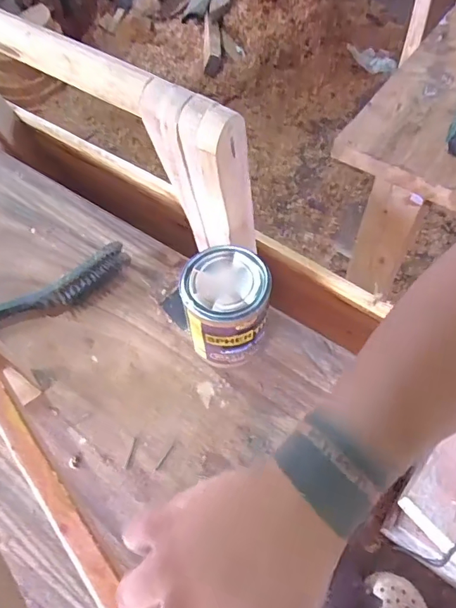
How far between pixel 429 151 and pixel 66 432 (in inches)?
28.42

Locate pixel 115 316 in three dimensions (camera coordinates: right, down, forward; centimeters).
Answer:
(-16.1, 1.8, 67.5)

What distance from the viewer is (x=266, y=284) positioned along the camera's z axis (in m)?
0.540

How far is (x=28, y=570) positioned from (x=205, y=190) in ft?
1.503

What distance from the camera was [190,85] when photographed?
2.137 m

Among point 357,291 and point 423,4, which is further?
point 423,4

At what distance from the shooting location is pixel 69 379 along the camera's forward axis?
628 mm

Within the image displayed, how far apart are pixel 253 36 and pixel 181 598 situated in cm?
250.5

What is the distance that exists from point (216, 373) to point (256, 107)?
74.03 inches

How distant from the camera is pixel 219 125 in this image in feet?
1.499

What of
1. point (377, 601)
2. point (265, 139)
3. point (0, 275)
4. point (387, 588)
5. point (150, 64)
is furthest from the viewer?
point (150, 64)

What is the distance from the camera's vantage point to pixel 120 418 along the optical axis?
1.946ft

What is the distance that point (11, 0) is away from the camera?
232.0 centimetres

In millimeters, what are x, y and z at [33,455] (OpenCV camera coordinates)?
(-170, 133, 414)

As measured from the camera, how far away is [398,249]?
1.041 metres

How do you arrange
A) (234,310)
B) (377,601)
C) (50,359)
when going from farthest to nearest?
(377,601), (50,359), (234,310)

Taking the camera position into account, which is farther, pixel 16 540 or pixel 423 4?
pixel 423 4

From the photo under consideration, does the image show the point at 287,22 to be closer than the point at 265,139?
No

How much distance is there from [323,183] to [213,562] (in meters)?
1.753

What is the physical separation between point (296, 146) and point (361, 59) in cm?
88.7

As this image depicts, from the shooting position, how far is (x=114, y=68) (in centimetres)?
50.4

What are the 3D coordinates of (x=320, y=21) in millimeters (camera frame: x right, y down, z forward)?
(445, -1353, 2260)

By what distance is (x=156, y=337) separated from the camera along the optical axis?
0.653m
